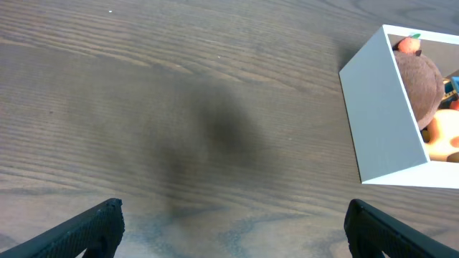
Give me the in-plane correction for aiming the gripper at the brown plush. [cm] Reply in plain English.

Move the gripper 22.8 cm to the right and 1.1 cm up.

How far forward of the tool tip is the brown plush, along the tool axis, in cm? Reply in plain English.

21.0 cm from the fingertips.

